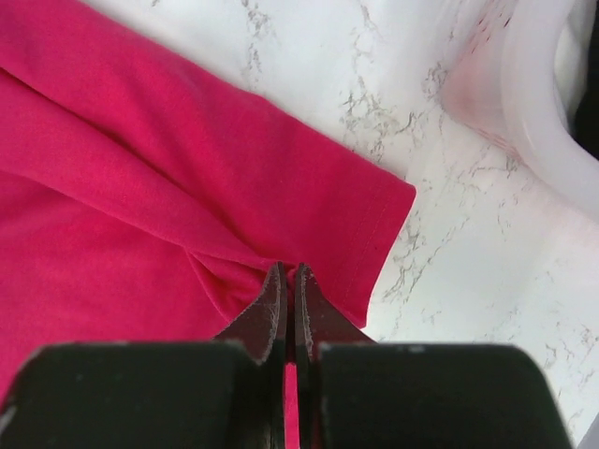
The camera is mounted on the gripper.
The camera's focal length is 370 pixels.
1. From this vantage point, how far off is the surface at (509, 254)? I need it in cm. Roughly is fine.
23 cm
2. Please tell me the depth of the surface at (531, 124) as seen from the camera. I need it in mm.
98 mm
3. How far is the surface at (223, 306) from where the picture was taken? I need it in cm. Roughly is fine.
19 cm
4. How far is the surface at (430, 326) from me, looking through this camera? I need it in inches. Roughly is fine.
9 in
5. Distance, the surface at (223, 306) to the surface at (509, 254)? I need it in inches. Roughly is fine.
7 in
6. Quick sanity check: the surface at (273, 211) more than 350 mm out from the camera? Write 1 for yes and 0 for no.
0
